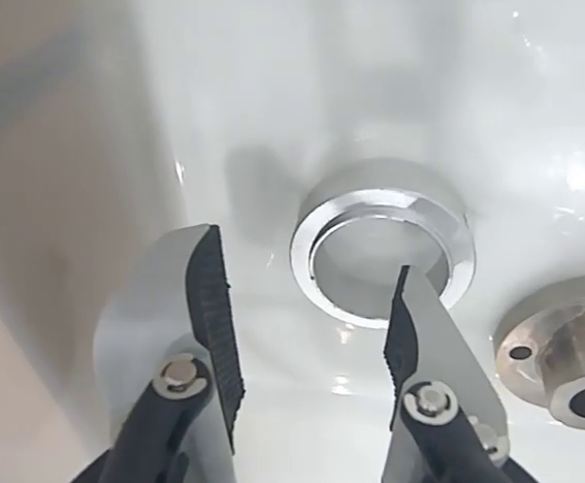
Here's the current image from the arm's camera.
[request] Depth of the spot at 422,4 from the viewer? A rough figure will do. Write numbers in words.
[reply] Ten centimetres.
[request] Depth of the spot at 132,36 from the viewer? A rough figure will do. Write numbers in words.
[reply] Eleven centimetres.
[request] Depth of the spot at 179,76 from the viewer? A rough figure will do. Write numbers in words.
[reply] Twelve centimetres.
[request] Depth of the spot at 285,7 from the viewer? A rough figure will do. Write numbers in words.
[reply] Eleven centimetres.
[request] Depth of the spot at 251,215 from the viewer? A rough figure will do. Write numbers in words.
[reply] Fourteen centimetres.
